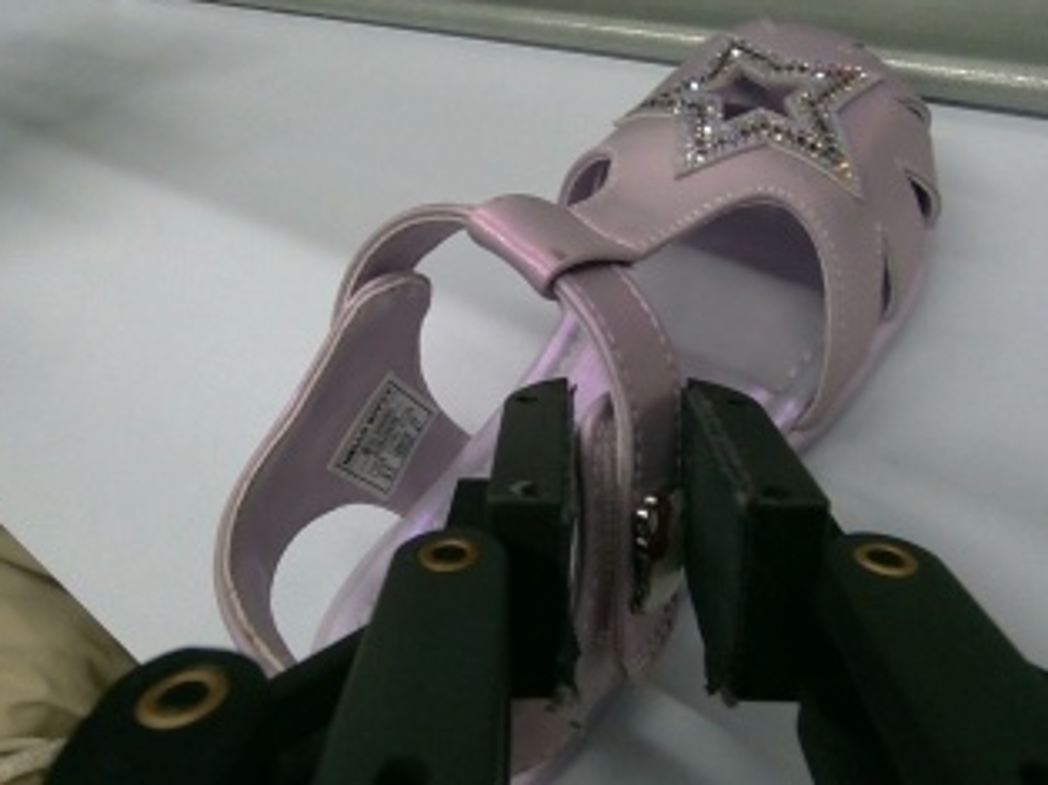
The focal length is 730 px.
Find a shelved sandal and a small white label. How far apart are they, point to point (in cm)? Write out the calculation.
Shelved sandal: at (722, 248), depth ≈ 17.5 cm
Small white label: at (388, 425), depth ≈ 11.7 cm
Difference across the image ≈ 7.8 cm
Depth difference = 17.5 - 11.7 = 5.8 cm
Straight-line distance = √(difference across the image² + depth difference²) = √(7.8² + 5.8²) = 9.7 cm
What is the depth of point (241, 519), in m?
0.098
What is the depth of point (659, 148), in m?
0.107
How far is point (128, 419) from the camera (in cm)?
20.5
